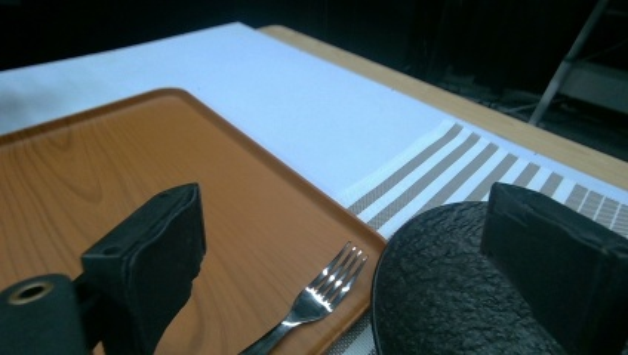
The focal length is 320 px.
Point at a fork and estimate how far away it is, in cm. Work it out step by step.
Position in the image: (319, 299)
Edge pixels: (296, 298), (317, 318)
Size in pixels = sqrt((317 - 296)**2 + (318 - 298)**2) = 29 px
True size ~ 2.0 cm
Depth = focal length * true size / size in pixels = 320 * 2.0 / 29 = 22.1 cm
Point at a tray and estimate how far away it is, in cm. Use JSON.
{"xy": [88, 163], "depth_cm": 32.2}
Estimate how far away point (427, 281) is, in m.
0.222
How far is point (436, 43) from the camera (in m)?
1.628
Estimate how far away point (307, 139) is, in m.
0.371
